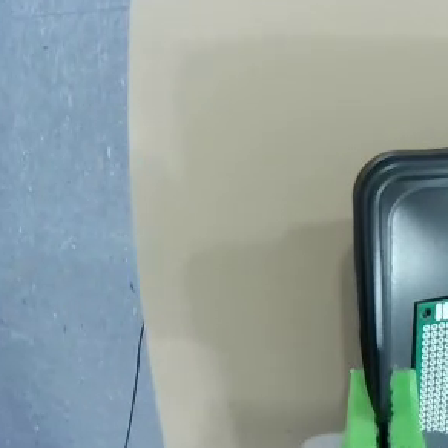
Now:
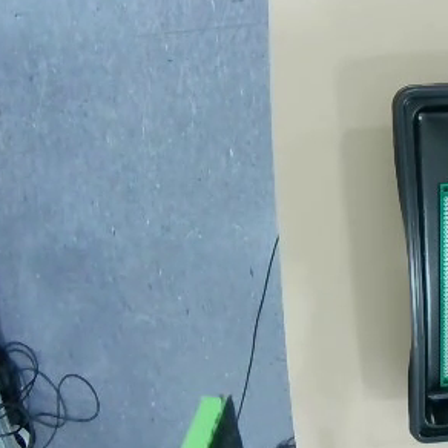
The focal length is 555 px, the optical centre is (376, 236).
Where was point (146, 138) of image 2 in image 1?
[18, 135]
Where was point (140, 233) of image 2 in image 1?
[12, 243]
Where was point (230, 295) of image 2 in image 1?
[112, 311]
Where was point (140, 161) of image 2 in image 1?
[12, 161]
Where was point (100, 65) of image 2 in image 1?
out of view
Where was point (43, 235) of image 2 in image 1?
out of view
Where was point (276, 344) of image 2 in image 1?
hidden
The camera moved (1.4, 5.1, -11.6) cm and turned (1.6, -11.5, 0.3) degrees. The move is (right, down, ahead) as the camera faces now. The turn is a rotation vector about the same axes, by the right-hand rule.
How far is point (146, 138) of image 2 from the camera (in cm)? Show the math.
Match in image 1: (18, 135)
Lens distortion: too large to triangulate
Depth by eye ≈ 115.3 cm
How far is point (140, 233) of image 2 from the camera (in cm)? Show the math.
Match in image 1: (12, 243)
Lens distortion: too large to triangulate
Depth by eye ≈ 120.9 cm
